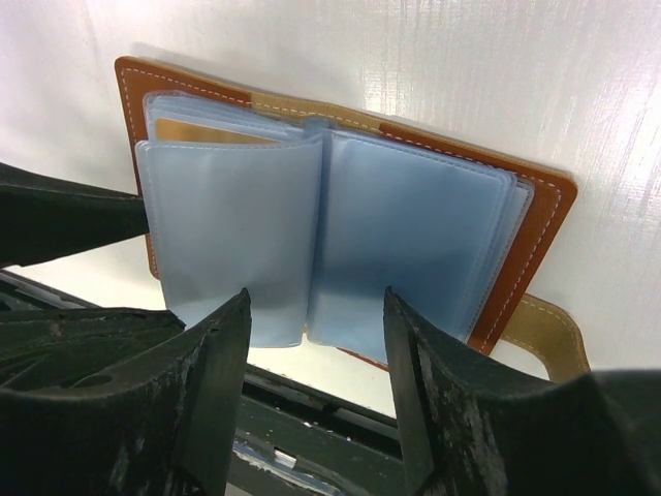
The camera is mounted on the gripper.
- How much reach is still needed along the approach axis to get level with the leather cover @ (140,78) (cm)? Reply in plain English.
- Roughly 6.9 centimeters ahead of the tips.
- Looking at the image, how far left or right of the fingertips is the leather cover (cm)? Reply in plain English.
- Maybe 6.7 centimeters left.
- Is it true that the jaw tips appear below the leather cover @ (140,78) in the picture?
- Yes.
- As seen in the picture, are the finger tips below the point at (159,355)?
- No.
